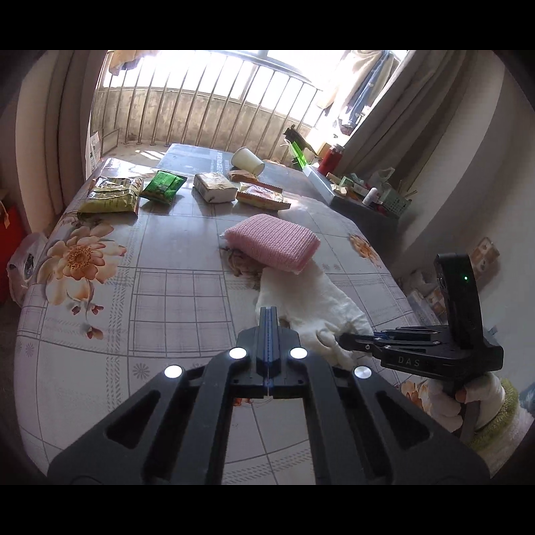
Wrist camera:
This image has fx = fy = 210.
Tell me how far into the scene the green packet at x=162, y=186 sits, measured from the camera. around 260 millimeters
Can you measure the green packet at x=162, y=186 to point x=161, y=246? around 108 millimeters
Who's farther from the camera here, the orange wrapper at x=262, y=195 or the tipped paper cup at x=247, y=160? the tipped paper cup
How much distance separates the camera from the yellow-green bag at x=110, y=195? around 209 millimeters
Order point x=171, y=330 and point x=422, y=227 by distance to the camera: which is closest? point x=171, y=330
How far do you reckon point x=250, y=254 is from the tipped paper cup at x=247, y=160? around 396 millimeters
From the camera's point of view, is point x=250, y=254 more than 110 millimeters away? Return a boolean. true
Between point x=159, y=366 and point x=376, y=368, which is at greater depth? point x=376, y=368
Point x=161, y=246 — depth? around 216 millimeters
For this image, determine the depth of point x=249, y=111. around 1480 millimeters
